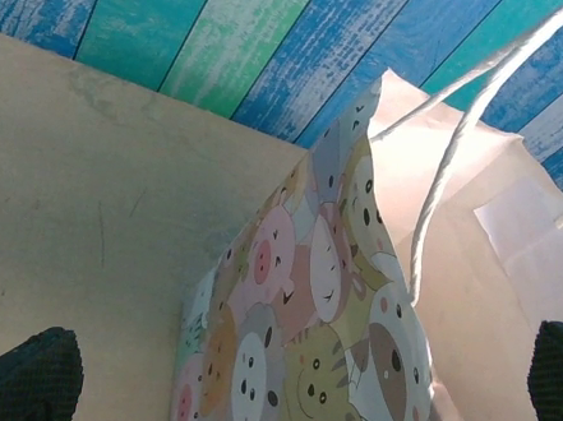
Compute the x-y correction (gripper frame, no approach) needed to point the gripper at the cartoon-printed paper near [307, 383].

0.1 cm to the right / 9.8 cm down

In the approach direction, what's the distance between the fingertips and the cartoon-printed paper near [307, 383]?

roughly 7.7 cm

